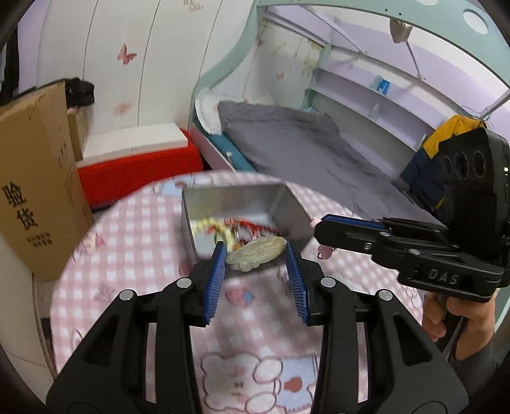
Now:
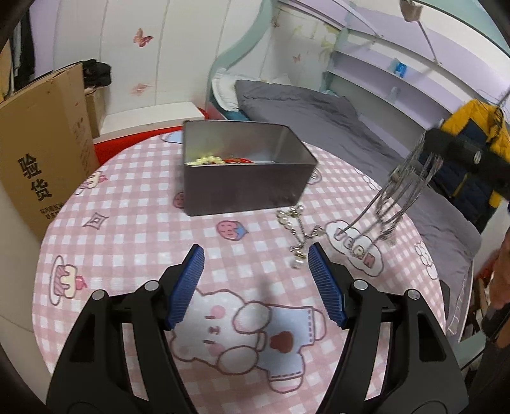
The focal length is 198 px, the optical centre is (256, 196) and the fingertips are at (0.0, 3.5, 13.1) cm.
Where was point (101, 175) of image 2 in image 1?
[97, 237]
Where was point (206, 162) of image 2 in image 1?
[207, 226]
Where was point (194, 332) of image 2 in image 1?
[222, 387]
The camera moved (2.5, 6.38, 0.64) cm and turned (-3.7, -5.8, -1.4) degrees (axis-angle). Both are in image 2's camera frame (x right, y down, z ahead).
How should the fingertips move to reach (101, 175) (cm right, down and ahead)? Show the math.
Same point in image 1: (97, 237)
Lens distortion: too large to triangulate
Estimated depth ≈ 20.6 cm
Right of the camera ≈ -21.1 cm
Down from the camera ≈ -2.8 cm
Offset = (right, down, depth) − fingertips = (-21.1, -2.8, 20.6) − (0.0, 3.5, 13.1) = (-21.1, -6.3, 7.5) cm
Between the fingers? no
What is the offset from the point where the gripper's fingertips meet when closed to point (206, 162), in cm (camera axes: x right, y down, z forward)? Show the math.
Same point in image 1: (207, 226)
Lens distortion: small
Without the rotation = (207, 226) rotated by (3.7, 5.8, 1.4) degrees = (228, 212)
Parallax in y = 212 − 162 = 50 px
Pixels from centre = 212 − 196 = 16 px
Depth = (focal length × move down − pixels from centre × move ahead) / parallax = (198 × 6.38 − 16 × 0.64) / 50 = (1263.24 − 10.24) / 50 = 1253 / 50 = 25.1 cm
Right of the camera ≈ -6.6 cm
Down from the camera ≈ -4.5 cm
Offset = (right, down, depth) − fingertips = (-6.6, -4.5, 25.1) − (0.0, 3.5, 13.1) = (-6.6, -8.0, 12.0) cm
Between the fingers? no
